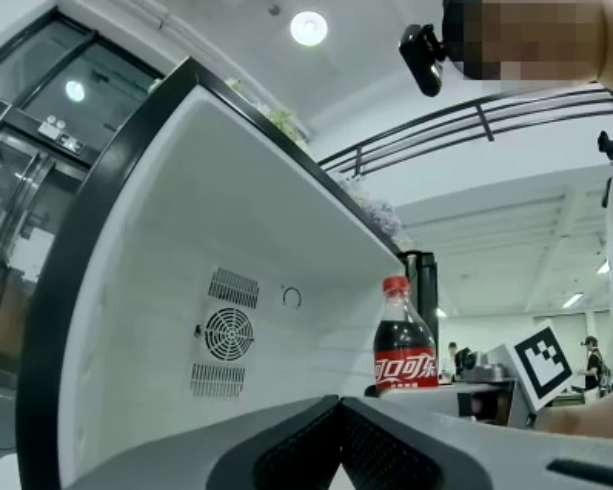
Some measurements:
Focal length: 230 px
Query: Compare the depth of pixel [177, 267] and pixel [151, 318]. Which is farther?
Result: Pixel [177, 267]
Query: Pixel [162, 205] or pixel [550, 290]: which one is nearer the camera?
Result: Pixel [162, 205]
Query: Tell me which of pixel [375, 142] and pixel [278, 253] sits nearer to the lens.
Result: Pixel [278, 253]
